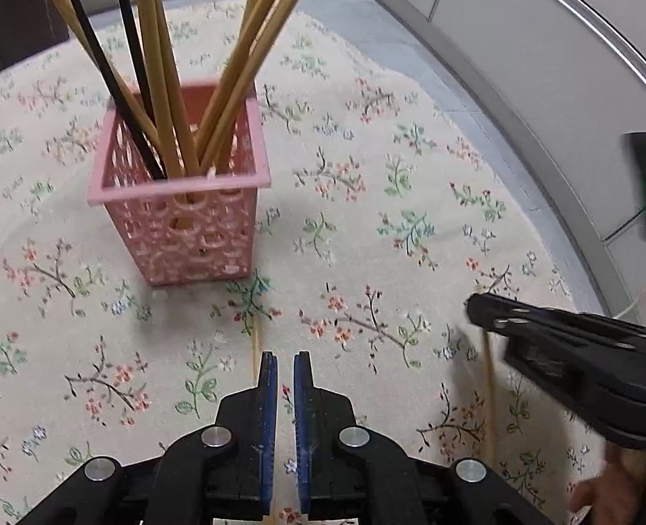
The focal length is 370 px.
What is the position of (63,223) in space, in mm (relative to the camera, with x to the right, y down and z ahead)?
(-187, -30, 223)

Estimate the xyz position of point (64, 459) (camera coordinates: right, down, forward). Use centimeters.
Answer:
(-15.0, 11.6, 15.7)

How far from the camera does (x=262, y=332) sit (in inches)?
8.76

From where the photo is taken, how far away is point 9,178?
22.7 cm

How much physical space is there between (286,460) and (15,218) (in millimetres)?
264

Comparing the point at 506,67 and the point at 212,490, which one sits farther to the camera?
the point at 506,67

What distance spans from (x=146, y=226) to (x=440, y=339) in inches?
7.70

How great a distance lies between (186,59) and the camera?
319mm

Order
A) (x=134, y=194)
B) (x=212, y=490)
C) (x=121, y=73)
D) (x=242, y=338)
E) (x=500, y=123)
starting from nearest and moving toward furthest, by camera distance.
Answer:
(x=212, y=490), (x=134, y=194), (x=242, y=338), (x=121, y=73), (x=500, y=123)

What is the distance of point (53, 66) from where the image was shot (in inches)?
11.21

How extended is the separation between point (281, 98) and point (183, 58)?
0.12 metres

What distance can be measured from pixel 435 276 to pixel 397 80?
0.23 m

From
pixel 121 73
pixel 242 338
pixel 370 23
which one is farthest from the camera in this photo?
pixel 370 23

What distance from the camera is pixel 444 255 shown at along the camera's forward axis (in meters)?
0.28

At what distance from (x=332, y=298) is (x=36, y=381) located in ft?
0.66

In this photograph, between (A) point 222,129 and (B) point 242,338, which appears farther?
(B) point 242,338

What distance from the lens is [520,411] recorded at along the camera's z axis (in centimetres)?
23.0

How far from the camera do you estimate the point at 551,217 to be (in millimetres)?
729

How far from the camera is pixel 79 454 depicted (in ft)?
0.53

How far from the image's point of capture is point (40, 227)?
8.54 inches

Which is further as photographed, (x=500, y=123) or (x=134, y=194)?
(x=500, y=123)

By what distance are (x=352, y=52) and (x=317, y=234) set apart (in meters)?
0.28

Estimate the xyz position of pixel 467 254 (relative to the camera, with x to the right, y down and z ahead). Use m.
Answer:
(0.114, -0.007, 0.281)
